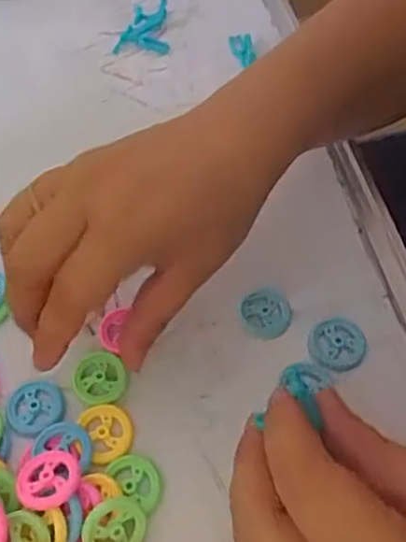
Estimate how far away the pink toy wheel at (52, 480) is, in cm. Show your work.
Edges: (16, 478), (80, 478)
True size ≈ 3.0 cm
Size in the image = 80 − 16 = 64 px
Focal length ≈ 600 px
Depth = focal length × true size / size in the image = 600 × 3.0 / 64 = 28.1 cm
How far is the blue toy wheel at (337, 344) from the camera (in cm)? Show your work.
Edges: (307, 344), (367, 344)
True size ≈ 3.2 cm
Size in the image = 367 − 307 = 60 px
Depth = focal length × true size / size in the image = 600 × 3.2 / 60 = 32.0 cm
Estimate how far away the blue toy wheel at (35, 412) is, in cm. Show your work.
Edges: (5, 408), (65, 408)
True size ≈ 3.2 cm
Size in the image = 65 − 5 = 60 px
Depth = focal length × true size / size in the image = 600 × 3.2 / 60 = 32.0 cm
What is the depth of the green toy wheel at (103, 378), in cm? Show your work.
Edges: (101, 350), (100, 404)
True size ≈ 2.9 cm
Size in the image = √((101 − 100)² + (404 − 350)²) = 54 px
Depth = focal length × true size / size in the image = 600 × 2.9 / 54 = 32.2 cm
